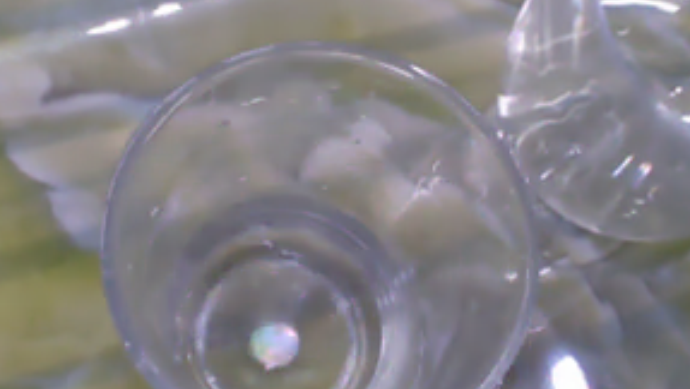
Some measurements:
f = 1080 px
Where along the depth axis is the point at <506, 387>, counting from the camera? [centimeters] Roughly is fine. 35 centimeters
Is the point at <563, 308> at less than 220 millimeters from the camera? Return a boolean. False
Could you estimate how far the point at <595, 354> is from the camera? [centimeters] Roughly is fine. 36 centimeters
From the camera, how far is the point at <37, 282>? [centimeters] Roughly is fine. 34 centimeters
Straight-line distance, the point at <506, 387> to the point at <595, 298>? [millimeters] 45 millimeters
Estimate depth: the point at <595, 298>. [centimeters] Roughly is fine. 37 centimeters
